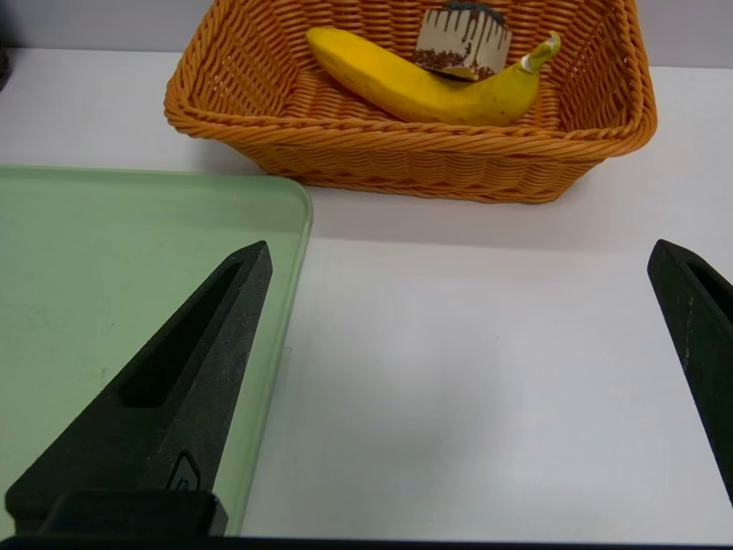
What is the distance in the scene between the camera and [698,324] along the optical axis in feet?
0.310

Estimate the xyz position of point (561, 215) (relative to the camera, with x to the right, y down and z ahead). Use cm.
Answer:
(14.0, -4.3, 34.5)

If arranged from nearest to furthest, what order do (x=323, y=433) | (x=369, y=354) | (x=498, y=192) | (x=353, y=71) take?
(x=323, y=433) < (x=369, y=354) < (x=498, y=192) < (x=353, y=71)

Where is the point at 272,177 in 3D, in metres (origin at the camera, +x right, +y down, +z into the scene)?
(-0.066, -0.070, 0.366)

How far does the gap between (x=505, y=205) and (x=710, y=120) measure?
20.0cm

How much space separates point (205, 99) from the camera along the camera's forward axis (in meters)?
0.335

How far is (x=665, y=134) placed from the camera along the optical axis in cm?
38.0

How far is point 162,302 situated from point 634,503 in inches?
11.82

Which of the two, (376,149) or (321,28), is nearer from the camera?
(376,149)

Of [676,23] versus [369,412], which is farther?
[676,23]

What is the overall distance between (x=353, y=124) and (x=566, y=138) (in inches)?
4.67

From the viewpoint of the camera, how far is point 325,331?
0.313 metres

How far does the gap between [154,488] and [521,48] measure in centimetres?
42.0

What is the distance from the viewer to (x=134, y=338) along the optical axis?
0.321 metres

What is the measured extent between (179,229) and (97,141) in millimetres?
137

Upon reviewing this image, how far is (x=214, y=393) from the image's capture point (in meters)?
0.097

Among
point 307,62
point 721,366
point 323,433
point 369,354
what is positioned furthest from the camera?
point 307,62

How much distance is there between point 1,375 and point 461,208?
12.15 inches

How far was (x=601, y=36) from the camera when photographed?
345mm

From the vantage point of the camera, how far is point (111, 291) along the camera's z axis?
34.2 centimetres

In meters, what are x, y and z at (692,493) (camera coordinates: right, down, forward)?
(0.168, 0.113, 0.237)

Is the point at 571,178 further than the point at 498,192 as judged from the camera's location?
No

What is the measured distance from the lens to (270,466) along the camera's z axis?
27.0 cm
